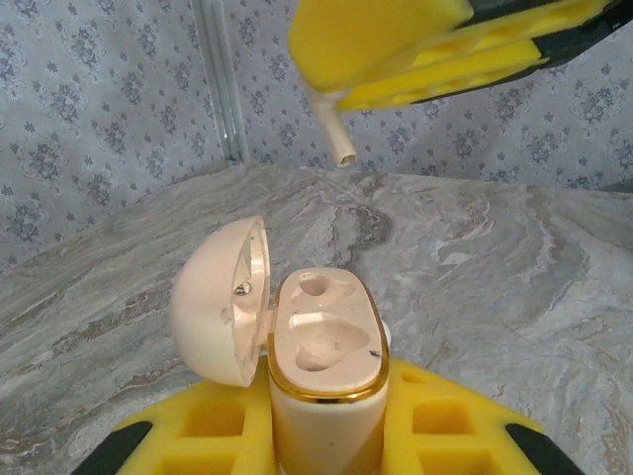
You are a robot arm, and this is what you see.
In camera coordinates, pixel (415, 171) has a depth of 71.3 cm.
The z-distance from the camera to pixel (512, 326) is 32.2 cm.
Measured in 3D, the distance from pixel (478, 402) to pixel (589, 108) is 64.0 cm.
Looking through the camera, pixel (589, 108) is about 55.1 cm away.
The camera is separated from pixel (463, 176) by 67.9 cm.
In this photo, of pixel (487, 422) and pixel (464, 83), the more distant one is pixel (464, 83).
